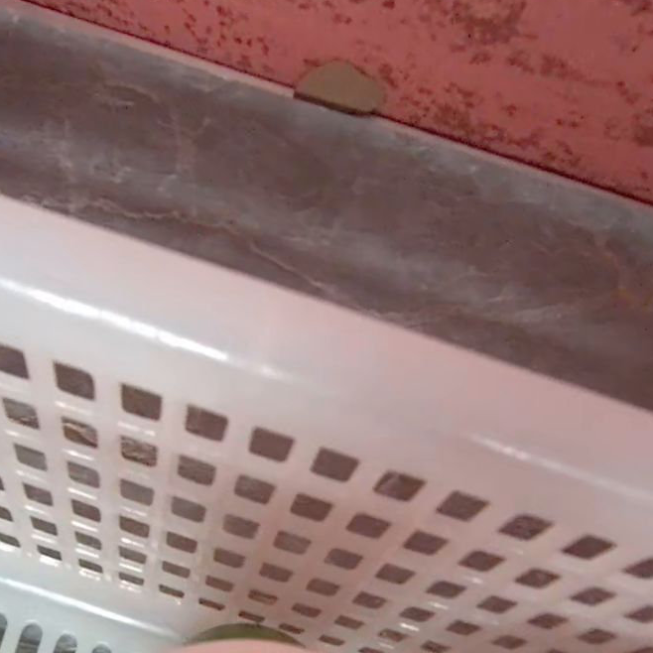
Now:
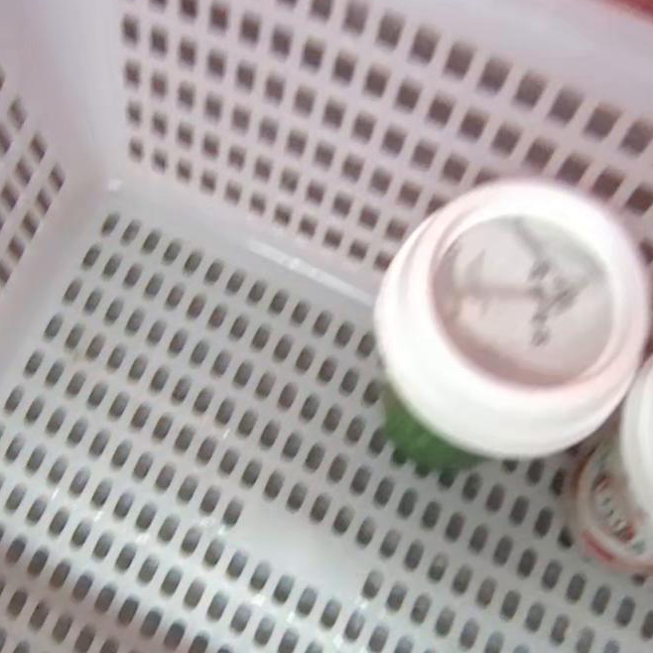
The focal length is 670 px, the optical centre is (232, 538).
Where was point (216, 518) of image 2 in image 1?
out of view
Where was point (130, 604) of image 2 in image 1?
out of view
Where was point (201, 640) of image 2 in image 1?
out of view
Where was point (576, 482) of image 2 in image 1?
out of view
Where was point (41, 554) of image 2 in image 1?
out of view
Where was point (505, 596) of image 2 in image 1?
out of view
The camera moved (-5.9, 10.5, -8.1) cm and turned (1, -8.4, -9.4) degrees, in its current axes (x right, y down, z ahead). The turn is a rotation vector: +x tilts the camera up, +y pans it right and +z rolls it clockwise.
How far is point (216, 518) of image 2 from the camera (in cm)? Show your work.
In image 1: out of view, so can't triangulate
Depth ≈ 25.1 cm
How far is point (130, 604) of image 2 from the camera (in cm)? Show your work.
In image 1: out of view, so can't triangulate
Depth ≈ 24.8 cm
